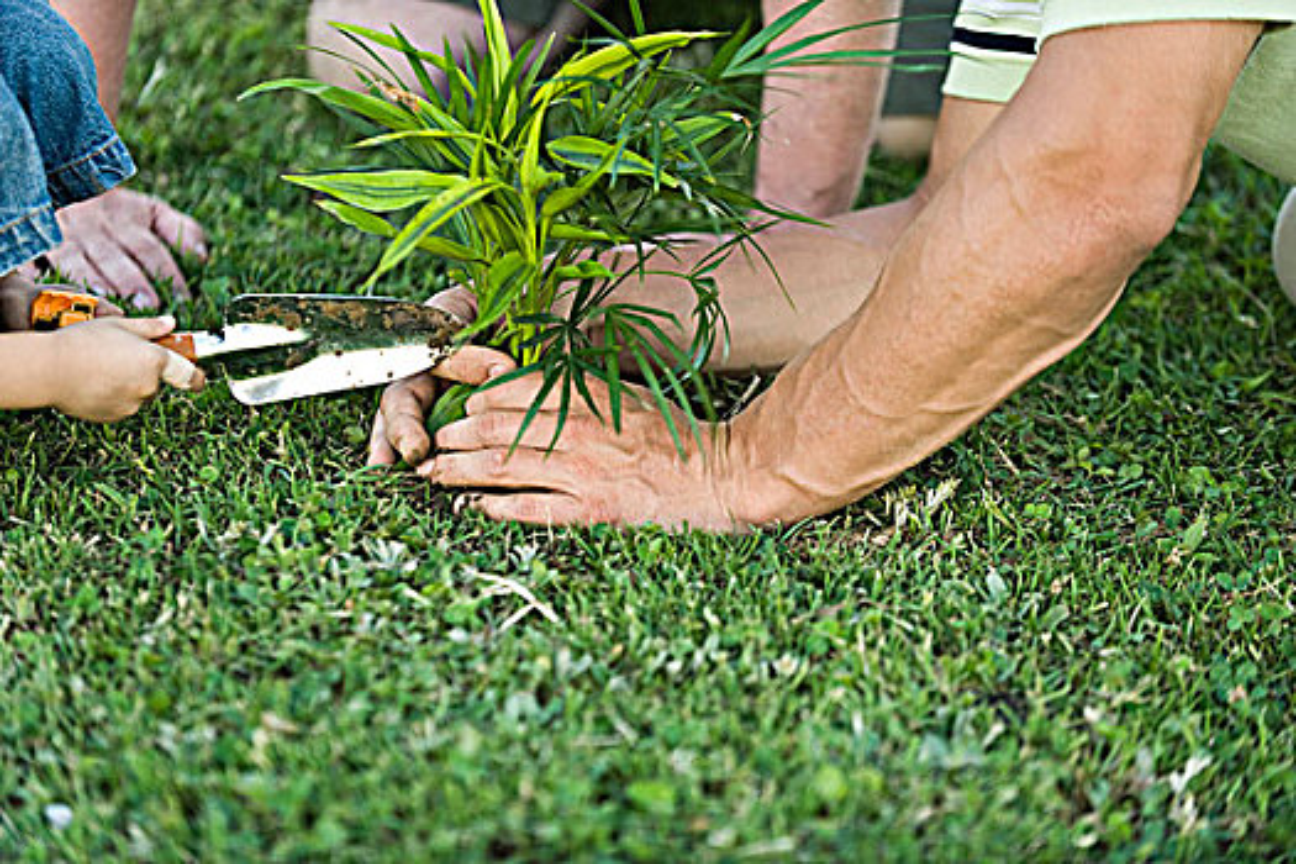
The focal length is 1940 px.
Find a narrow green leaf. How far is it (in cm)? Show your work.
Position in the image: (613, 60)
Endpoints: (531, 97), (717, 33)
Size in the image = √((717 - 531)² + (97 - 33)²) = 197 px
Real size ≈ 12.5 cm
Distance from the camera = focal length · real size / size in the image = 1940 · 12.5 / 197 = 123.1 cm
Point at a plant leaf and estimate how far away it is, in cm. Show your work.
Position in the image: (378, 186)
Endpoints: (285, 178), (462, 181)
Size in the image = √((462 - 285)² + (181 - 178)²) = 177 px
Real size ≈ 11.1 cm
Distance from the camera = focal length · real size / size in the image = 1940 · 11.1 / 177 = 121.7 cm
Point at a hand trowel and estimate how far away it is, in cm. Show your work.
Position in the image: (314, 341)
Endpoints: (58, 322), (452, 341)
Size in the image = √((452 - 58)² + (341 - 322)²) = 394 px
Real size ≈ 27.1 cm
Distance from the camera = focal length · real size / size in the image = 1940 · 27.1 / 394 = 133.4 cm
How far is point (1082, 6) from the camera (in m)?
1.099
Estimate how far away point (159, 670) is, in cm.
112.5
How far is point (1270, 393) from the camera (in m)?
1.537
